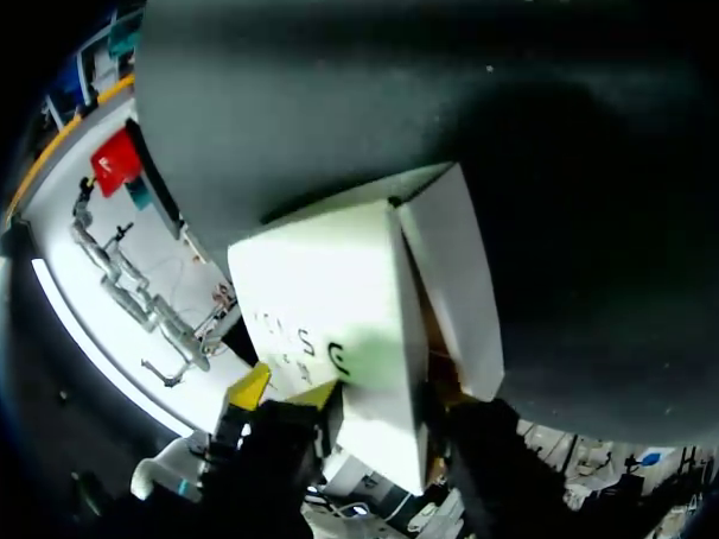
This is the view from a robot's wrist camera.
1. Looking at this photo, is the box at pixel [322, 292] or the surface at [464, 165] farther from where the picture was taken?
The box at pixel [322, 292].
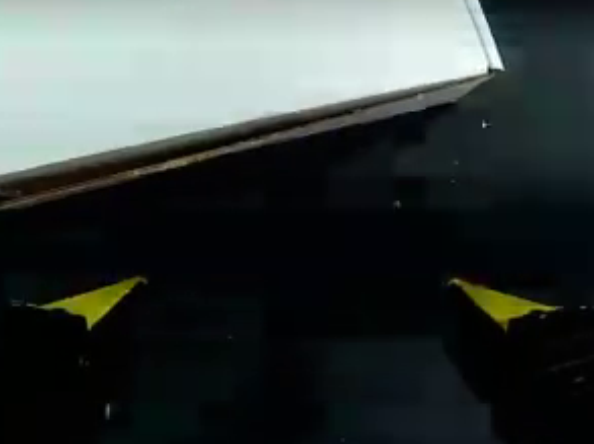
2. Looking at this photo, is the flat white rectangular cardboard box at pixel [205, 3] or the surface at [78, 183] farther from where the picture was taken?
The surface at [78, 183].
